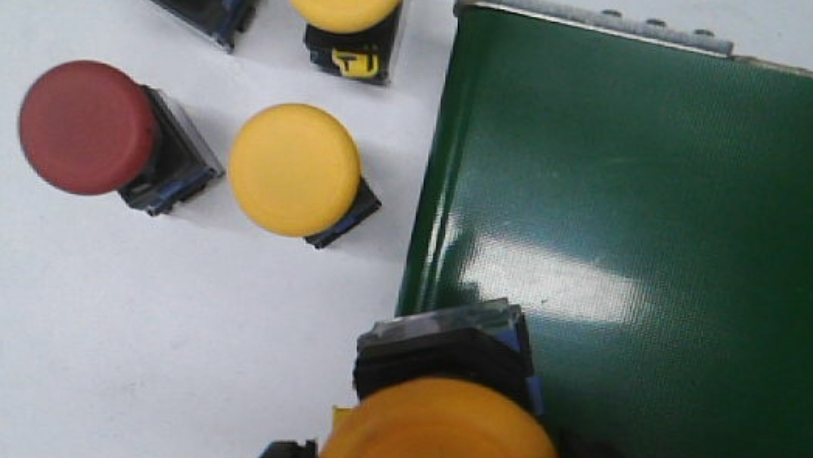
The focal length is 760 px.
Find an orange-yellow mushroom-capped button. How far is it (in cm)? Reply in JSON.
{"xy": [342, 6], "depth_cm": 21.9}
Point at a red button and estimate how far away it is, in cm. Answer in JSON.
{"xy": [86, 118], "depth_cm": 22.0}
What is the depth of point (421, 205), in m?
0.234
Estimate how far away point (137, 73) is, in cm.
29.4
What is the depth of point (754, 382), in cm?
23.0
